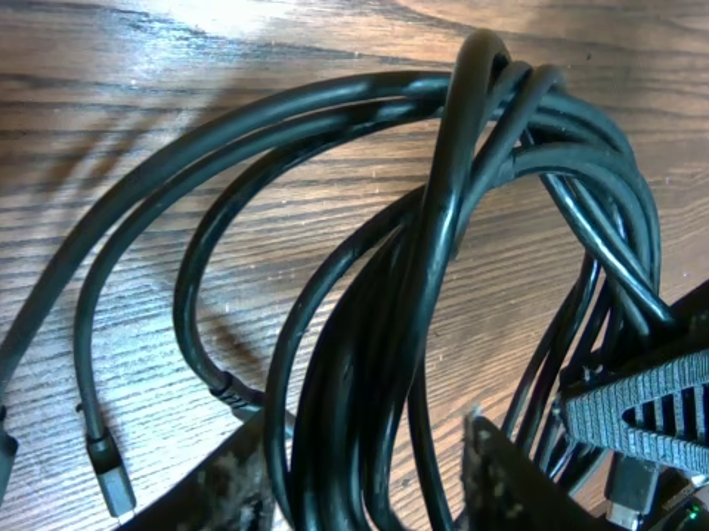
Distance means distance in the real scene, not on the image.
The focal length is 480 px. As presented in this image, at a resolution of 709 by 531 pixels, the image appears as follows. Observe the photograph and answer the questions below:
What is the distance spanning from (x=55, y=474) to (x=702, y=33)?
29.7 centimetres

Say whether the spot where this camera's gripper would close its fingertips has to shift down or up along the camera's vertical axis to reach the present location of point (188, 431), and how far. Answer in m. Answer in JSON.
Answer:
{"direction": "down", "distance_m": 0.019}

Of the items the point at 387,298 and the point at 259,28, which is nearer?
the point at 387,298

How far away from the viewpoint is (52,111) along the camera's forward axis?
106 millimetres

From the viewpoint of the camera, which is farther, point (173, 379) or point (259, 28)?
point (173, 379)

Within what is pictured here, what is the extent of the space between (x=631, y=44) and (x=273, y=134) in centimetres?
16.5

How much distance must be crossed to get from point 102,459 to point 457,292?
13.3cm

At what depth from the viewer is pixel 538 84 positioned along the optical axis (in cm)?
8.7

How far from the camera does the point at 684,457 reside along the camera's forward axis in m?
0.12

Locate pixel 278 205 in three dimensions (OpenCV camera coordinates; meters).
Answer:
(-0.022, -0.017, 0.139)

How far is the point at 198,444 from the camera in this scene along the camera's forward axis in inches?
6.25

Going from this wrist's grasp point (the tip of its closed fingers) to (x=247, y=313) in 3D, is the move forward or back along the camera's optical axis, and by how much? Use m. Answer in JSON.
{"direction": "forward", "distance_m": 0.053}

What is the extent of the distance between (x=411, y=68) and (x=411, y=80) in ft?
0.17

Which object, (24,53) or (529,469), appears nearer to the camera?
(529,469)

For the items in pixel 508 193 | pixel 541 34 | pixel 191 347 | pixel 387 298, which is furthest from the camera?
pixel 508 193

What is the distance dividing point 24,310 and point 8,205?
0.02 metres

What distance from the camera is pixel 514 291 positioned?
0.21 meters

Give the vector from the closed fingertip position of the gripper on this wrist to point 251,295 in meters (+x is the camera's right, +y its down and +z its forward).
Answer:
(-0.035, -0.025, 0.052)

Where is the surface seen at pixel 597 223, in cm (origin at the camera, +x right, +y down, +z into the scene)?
(5.7, -1.0, 10.9)

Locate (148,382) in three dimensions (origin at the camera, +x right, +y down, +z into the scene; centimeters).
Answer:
(-6.0, 3.4, 14.2)

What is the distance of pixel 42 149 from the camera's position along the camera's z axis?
0.11m

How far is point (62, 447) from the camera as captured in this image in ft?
0.45

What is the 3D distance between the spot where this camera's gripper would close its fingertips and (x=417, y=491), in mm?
160

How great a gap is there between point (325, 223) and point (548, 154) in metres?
0.07

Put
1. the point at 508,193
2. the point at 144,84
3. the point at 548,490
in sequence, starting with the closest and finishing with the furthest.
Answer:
the point at 548,490 < the point at 144,84 < the point at 508,193

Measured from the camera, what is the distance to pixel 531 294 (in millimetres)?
217

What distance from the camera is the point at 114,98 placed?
11.0 cm
